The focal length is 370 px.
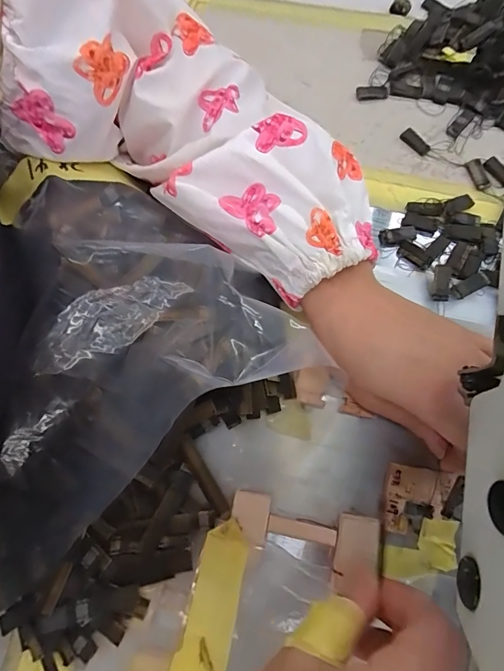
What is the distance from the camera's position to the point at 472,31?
0.961 ft

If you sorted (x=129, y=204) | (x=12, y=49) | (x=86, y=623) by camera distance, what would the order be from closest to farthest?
(x=12, y=49) → (x=86, y=623) → (x=129, y=204)

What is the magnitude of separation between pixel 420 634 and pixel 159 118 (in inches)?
10.25

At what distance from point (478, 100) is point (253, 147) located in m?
0.22

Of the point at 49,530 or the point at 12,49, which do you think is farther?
the point at 49,530

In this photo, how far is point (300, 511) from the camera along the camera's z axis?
0.700ft

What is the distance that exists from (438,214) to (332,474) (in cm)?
19.2

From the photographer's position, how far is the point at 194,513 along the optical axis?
21.1cm

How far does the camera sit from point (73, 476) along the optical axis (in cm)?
20.6

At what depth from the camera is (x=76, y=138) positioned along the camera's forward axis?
203mm

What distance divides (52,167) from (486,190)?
287 millimetres

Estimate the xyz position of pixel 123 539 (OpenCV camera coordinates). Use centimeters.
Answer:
(-7.1, 11.4, 20.9)

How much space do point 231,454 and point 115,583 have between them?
89 millimetres

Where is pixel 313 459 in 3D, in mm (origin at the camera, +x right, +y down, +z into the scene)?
(37, 75, 223)

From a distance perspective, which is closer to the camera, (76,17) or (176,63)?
(76,17)

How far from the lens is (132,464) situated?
202 mm

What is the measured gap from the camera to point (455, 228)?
0.848ft

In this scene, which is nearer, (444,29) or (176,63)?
(176,63)

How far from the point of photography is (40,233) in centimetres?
21.7

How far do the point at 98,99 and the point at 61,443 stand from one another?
18.1 cm

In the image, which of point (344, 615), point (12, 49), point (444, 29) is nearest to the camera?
point (344, 615)

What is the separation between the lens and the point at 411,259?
25.4cm

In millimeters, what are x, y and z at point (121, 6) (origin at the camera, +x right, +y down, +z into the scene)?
(-64, -163, 189)
